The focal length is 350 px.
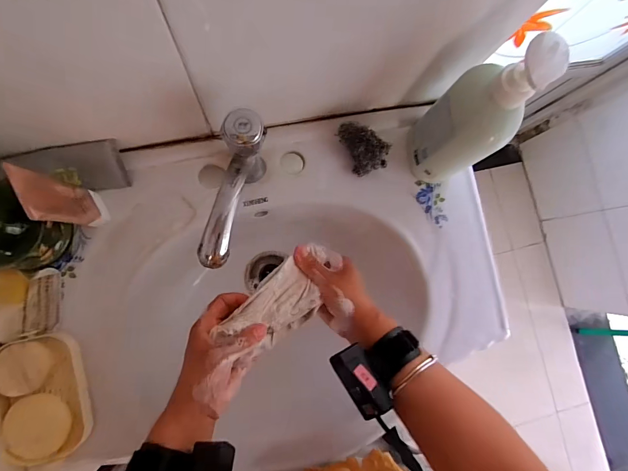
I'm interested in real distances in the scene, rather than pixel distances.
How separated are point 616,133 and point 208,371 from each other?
4.033ft

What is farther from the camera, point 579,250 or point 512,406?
point 512,406

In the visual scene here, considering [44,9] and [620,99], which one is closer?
[44,9]

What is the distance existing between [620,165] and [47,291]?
1349 mm

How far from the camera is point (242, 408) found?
21.01 inches

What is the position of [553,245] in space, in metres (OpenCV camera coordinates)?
(0.846, 0.034, 1.248)

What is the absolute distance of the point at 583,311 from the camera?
1218 mm

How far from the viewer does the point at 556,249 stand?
124.1 centimetres

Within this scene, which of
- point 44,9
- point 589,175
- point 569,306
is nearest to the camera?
point 44,9

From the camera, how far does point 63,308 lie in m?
0.409

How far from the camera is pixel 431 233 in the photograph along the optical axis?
0.487m

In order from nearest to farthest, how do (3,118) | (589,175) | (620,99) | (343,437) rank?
(3,118)
(343,437)
(620,99)
(589,175)

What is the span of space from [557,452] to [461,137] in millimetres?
1460

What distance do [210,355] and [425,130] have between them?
35.8cm

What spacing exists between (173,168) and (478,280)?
0.427 metres

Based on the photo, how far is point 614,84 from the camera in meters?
0.939

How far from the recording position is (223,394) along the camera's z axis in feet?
1.183

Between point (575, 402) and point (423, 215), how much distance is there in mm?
1236

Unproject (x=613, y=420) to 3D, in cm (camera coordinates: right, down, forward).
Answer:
(109.2, 67.4, 128.6)

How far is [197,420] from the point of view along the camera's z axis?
13.13 inches

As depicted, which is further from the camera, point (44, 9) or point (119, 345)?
point (119, 345)

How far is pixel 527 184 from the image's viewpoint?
1.302 metres

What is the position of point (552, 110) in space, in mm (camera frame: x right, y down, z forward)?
(784, -412, 1157)
